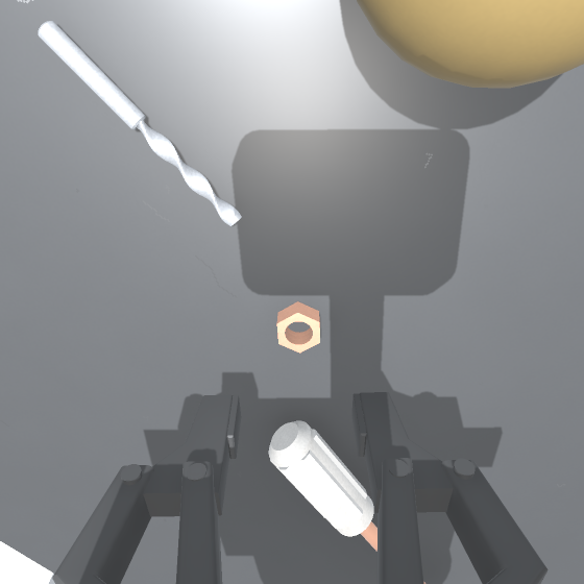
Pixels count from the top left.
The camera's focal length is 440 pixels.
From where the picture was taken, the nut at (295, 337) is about 13.8 cm away.
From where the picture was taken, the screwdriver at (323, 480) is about 14.9 cm away.
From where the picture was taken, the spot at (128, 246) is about 12.8 cm away.
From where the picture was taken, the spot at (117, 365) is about 14.9 cm away.
